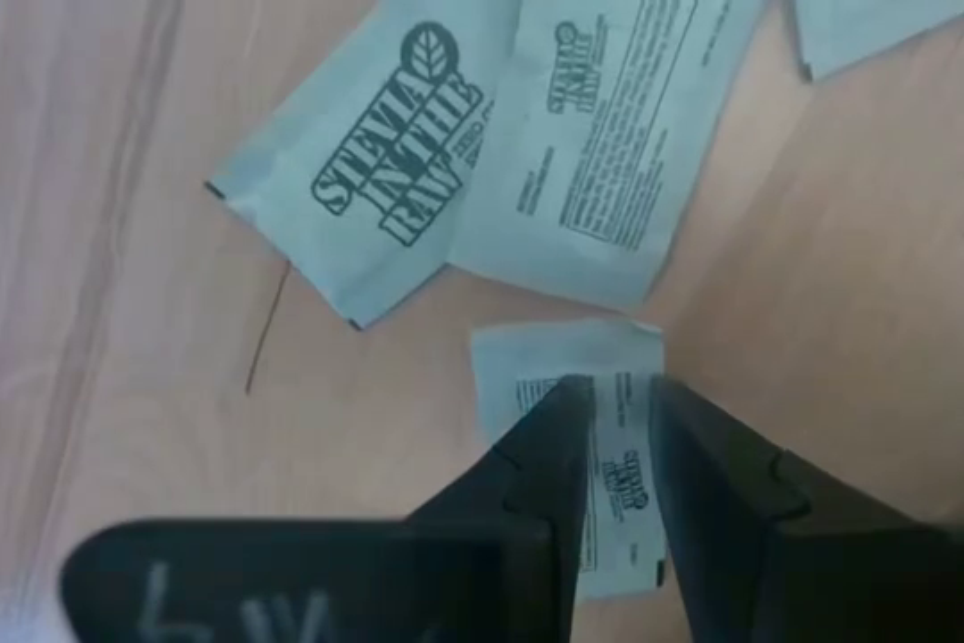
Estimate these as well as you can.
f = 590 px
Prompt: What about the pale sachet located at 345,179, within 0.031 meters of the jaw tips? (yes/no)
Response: No

